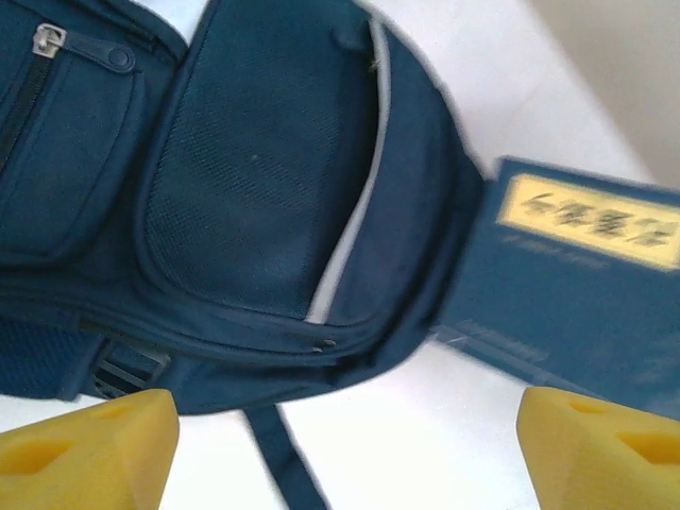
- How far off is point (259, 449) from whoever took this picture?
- 0.279 m
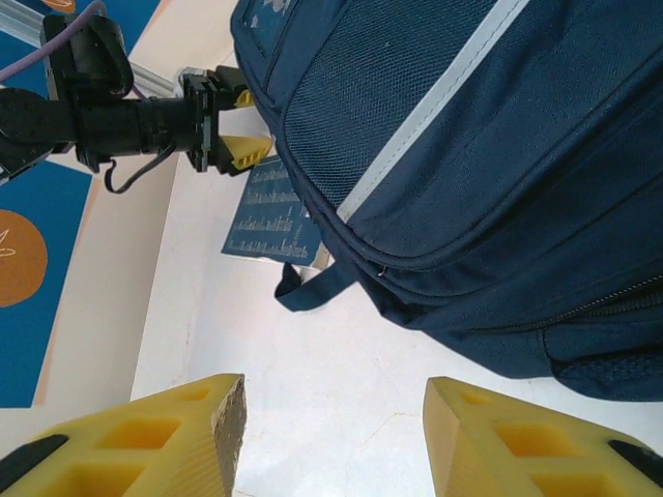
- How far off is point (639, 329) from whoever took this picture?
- 0.146 m
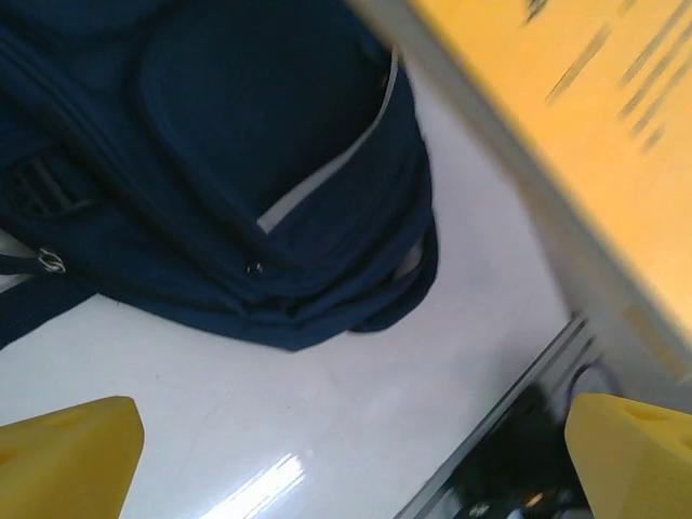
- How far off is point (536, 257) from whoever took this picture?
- 0.604 m
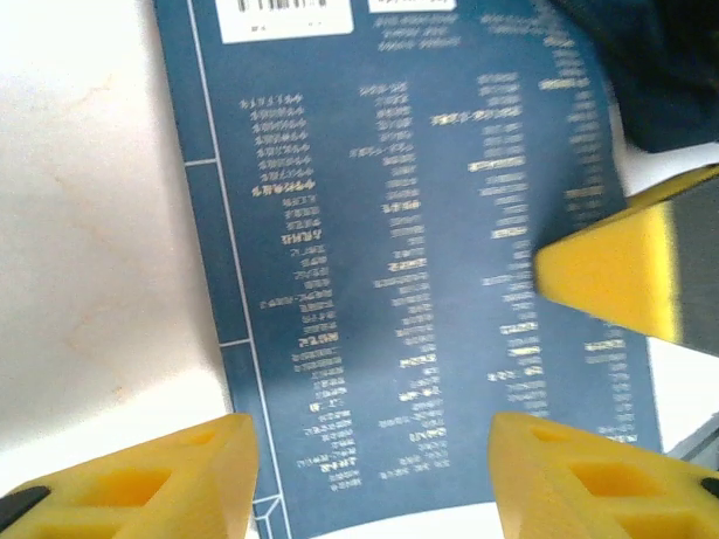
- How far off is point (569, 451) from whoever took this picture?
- 0.072 m
